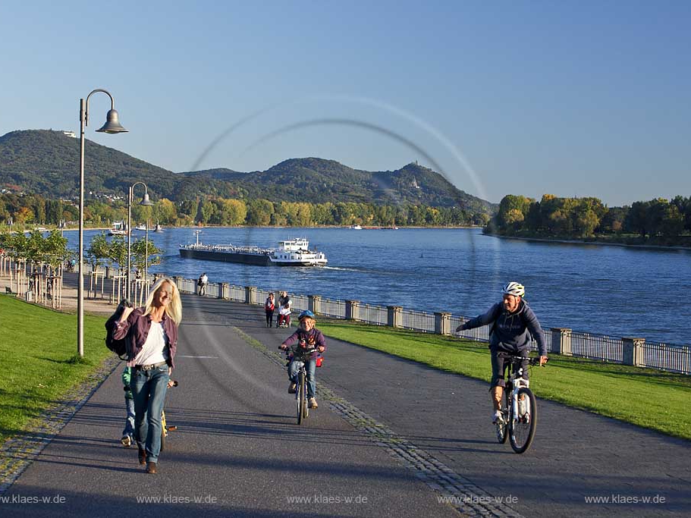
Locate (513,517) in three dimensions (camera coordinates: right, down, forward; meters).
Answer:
(1.44, 2.23, 7.19)

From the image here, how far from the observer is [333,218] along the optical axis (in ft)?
54.8

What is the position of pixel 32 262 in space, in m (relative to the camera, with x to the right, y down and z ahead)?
(-18.38, 0.22, 48.60)

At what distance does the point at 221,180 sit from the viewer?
1309cm

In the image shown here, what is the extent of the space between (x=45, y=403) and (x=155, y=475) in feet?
15.6

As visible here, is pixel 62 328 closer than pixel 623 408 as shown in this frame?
No

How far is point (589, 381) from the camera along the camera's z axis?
2007 cm

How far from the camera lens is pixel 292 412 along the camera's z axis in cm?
1238

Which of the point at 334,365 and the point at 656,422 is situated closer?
the point at 656,422

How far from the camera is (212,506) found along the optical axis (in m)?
7.32

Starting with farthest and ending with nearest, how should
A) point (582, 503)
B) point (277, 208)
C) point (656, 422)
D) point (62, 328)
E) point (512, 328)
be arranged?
point (62, 328) → point (277, 208) → point (656, 422) → point (512, 328) → point (582, 503)

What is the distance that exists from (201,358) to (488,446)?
11.1m

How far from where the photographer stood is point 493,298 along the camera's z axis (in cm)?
6598

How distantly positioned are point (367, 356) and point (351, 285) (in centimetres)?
5482

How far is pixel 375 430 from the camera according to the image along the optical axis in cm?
1108

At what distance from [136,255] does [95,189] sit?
10.2 m

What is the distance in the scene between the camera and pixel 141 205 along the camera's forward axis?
1499 inches

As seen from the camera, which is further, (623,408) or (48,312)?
(48,312)

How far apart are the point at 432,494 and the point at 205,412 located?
5144 mm

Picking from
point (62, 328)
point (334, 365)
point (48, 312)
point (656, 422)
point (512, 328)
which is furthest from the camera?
point (48, 312)

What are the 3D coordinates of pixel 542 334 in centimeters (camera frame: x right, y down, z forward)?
(238, 91, 1009)

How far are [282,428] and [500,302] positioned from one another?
3359mm

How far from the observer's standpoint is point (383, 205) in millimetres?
13373
